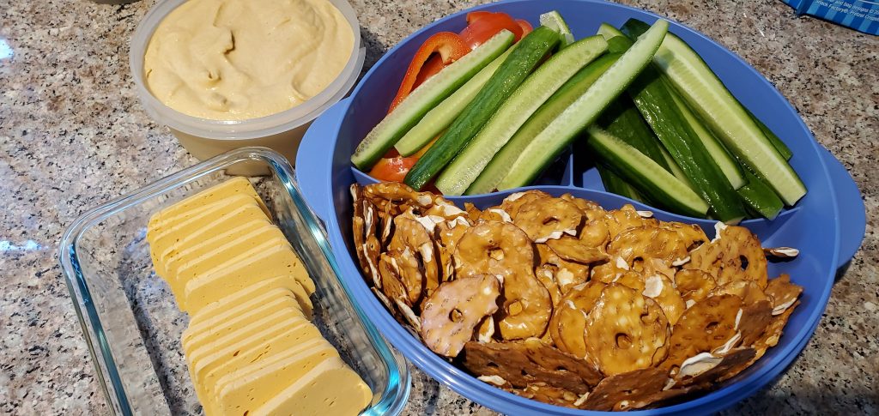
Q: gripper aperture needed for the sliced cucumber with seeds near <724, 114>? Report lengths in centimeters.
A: 2.1 centimetres
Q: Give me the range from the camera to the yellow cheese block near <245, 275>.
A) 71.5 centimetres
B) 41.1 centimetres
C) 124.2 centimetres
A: B
